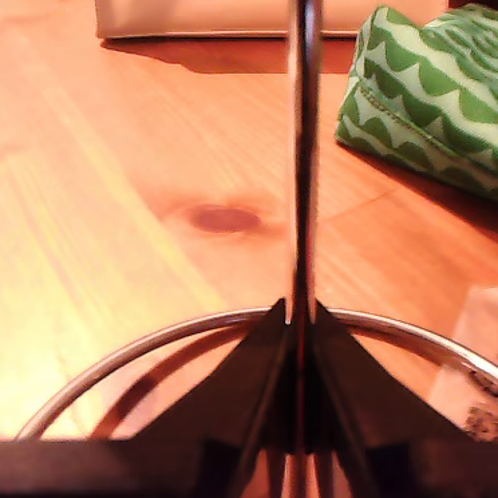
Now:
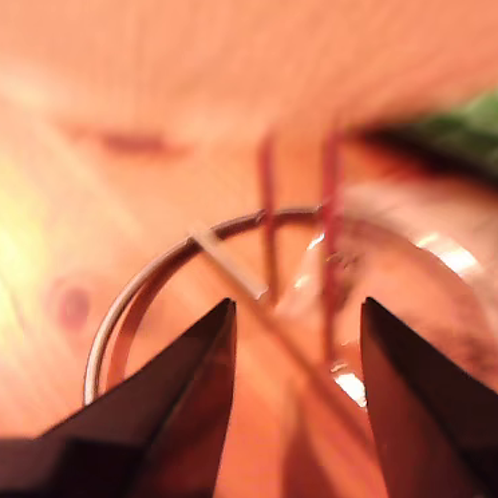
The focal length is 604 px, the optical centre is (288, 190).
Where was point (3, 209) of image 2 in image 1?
[74, 280]
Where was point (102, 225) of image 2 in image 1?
[181, 304]
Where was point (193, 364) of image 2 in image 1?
on the gripper
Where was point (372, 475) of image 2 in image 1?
out of view
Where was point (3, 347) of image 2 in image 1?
hidden
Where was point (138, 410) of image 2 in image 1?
on the gripper
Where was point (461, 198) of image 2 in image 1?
out of view
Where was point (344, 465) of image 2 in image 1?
out of view
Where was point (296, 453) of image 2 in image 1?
out of view
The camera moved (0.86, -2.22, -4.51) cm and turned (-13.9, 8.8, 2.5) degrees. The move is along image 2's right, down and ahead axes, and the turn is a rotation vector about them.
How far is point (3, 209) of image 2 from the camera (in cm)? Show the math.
Match in image 1: (74, 280)
Lens distortion: small
With the camera's turn undone = (74, 280) rotated by (13.9, -8.8, -2.5) degrees = (-34, 145)
Disparity in y = 145 - 209 = -64 px
Pixels from centre = 145 - 190 = -45 px
Depth = (focal length * move down - pixels from centre * move ahead) / disparity = (604 * (-2.22) - (-45) * (-4.51)) / (-64) = (-1340.88 - 202.95) / (-64) = -1543.83 / (-64) = 24.1 cm
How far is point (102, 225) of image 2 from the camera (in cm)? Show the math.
Match in image 1: (181, 304)
Lens distortion: small
With the camera's turn undone = (181, 304) rotated by (13.9, -8.8, -2.5) degrees = (86, 164)
Disparity in y = 164 - 225 = -61 px
Pixels from centre = 164 - 190 = -26 px
Depth = (focal length * move down - pixels from centre * move ahead) / disparity = (604 * (-2.22) - (-26) * (-4.51)) / (-61) = (-1340.88 - 117.26) / (-61) = -1458.14 / (-61) = 23.9 cm
